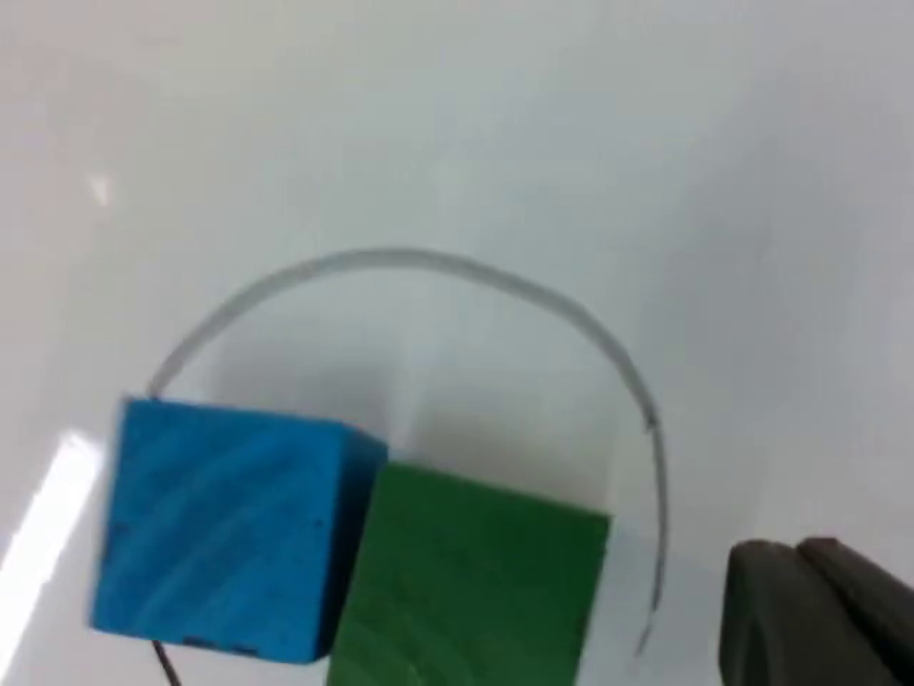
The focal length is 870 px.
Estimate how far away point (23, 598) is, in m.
0.23
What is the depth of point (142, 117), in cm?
24.6
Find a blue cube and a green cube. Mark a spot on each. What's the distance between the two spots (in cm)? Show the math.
Blue cube: at (222, 530), depth ≈ 17.7 cm
Green cube: at (471, 586), depth ≈ 17.2 cm
Offset in the image plane ≈ 5.2 cm
Depth offset = 17.7 - 17.2 = 0.5 cm
Distance = √(offset in the image plane² + depth offset²) = √(5.2² + 0.5²) = 5.2 cm
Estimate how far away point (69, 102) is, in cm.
25.0
